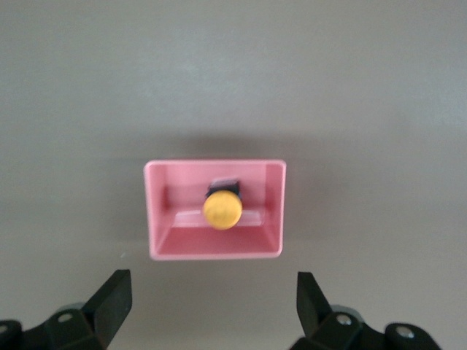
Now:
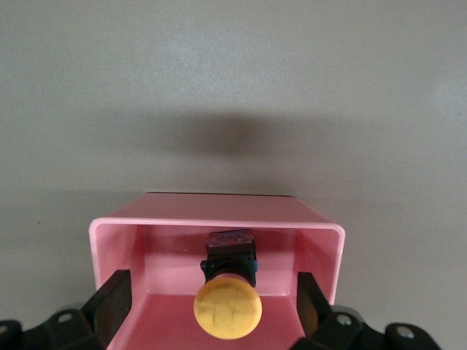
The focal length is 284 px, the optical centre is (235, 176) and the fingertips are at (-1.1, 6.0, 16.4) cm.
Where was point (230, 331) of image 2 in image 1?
[224, 222]
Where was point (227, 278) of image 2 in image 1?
[222, 191]
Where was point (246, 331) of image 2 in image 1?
[233, 222]
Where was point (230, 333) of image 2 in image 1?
[224, 223]
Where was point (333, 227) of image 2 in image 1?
[279, 162]
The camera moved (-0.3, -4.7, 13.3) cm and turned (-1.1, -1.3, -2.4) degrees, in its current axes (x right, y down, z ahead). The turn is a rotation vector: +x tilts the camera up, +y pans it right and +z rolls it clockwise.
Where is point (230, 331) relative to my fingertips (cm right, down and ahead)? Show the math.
In image 1: (224, 222)
Lens distortion: small
Corrected for the turn = (224, 222) rotated by (1.1, 1.3, 2.4) degrees = (229, 216)
Shift in y = 216 - 331 = -115 px
Pixels from centre = 216 - 176 = 40 px
Depth = (focal length * move down - pixels from centre * move ahead) / shift = (284 * (-4.7) - 40 * 13.3) / (-115) = (-1334.8 - 532) / (-115) = -1866.8 / (-115) = 16.2 cm
Right of the camera: about -0.3 cm
Down from the camera: about 9.0 cm
Offset = (right, down, depth) - fingertips = (-0.3, 9.0, 16.2) - (-1.1, 6.0, 16.4) = (0.8, 3.0, -0.2) cm
Between the fingers? no
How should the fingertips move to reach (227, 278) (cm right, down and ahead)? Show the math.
In image 1: (222, 191)
Lens distortion: small
Corrected for the turn = (222, 191) rotated by (1.1, 1.3, 2.4) degrees = (228, 185)
Shift in y = 185 - 278 = -93 px
Pixels from centre = 185 - 176 = 9 px
Depth = (focal length * move down - pixels from centre * move ahead) / shift = (284 * (-4.7) - 9 * 13.3) / (-93) = (-1334.8 - 119.7) / (-93) = -1454.5 / (-93) = 15.6 cm
Right of the camera = (x - centre x) * depth / focal length = (227 - 235) * 15.6 / 284 = -0.4 cm
Down from the camera = (y - centre y) * depth / focal length = (278 - 176) * 15.6 / 284 = 5.6 cm
Offset = (right, down, depth) - fingertips = (-0.4, 5.6, 15.6) - (-1.1, 6.0, 16.4) = (0.7, -0.4, -0.8) cm
Between the fingers? yes
